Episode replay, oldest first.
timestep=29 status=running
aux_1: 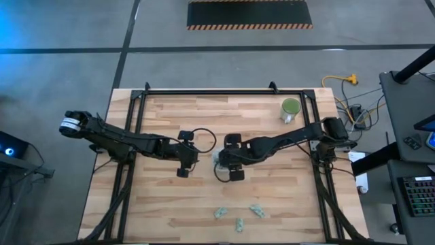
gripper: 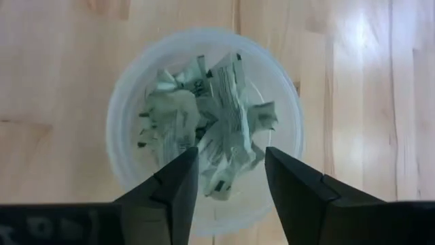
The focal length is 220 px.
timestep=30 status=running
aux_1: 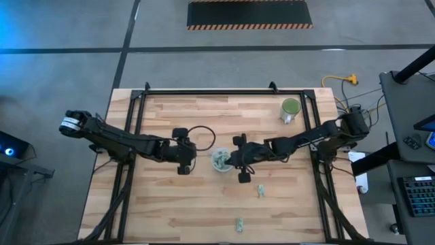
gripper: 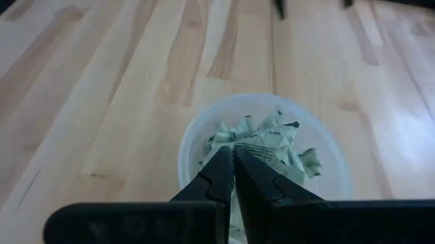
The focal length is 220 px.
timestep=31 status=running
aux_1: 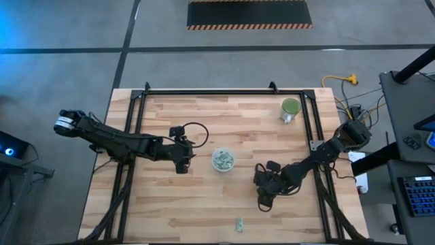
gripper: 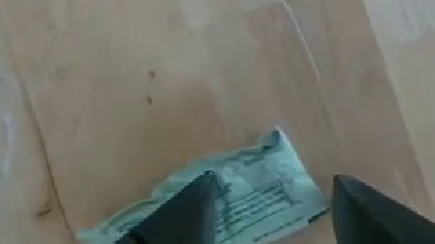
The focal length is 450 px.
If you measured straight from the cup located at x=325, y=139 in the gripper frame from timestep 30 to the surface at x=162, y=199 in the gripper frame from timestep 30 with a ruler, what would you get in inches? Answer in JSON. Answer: {"result_in": 5.6}
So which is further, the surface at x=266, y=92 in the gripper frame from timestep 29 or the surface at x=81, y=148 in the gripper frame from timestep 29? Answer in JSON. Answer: {"result": "surface at x=81, y=148 in the gripper frame from timestep 29"}
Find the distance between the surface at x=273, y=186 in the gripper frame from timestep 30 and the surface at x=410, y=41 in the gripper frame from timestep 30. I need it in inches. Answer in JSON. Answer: {"result_in": 18.3}
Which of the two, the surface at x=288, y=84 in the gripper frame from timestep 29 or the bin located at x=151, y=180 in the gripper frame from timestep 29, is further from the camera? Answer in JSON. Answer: {"result": "surface at x=288, y=84 in the gripper frame from timestep 29"}
